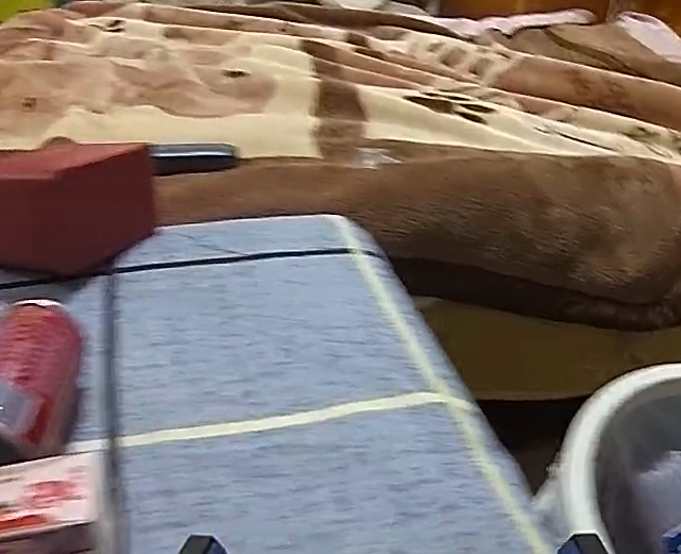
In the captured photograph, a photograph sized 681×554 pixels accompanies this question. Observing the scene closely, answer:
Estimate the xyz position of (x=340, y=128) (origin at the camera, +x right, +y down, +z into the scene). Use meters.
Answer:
(-0.002, -0.193, 0.836)

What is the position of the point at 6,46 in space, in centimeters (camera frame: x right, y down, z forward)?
(-67.8, -49.1, 115.8)

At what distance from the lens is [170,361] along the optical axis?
322mm

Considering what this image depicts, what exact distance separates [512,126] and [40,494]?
2.735ft

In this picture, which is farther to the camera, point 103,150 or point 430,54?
point 430,54

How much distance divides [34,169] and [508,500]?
31.4 cm

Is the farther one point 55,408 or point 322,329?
point 322,329

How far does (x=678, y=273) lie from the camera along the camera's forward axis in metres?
0.692

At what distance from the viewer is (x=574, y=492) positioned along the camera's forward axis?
253mm

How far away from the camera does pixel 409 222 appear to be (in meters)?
0.622

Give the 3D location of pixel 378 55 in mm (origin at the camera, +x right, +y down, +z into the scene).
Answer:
(68, -433, 1229)

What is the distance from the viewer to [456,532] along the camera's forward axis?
237 millimetres

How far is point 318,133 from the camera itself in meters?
0.813

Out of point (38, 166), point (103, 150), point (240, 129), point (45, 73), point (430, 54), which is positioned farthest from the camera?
point (430, 54)

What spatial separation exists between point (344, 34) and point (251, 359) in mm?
1206

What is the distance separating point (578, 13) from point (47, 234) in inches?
76.41

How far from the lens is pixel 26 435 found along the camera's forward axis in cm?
22.3

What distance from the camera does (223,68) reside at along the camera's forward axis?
990 mm

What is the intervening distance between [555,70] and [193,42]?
2.302ft

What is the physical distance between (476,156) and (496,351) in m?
0.220

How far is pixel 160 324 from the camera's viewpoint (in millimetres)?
349

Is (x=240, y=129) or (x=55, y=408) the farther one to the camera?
(x=240, y=129)

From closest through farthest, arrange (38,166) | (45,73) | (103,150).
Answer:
(38,166) → (103,150) → (45,73)
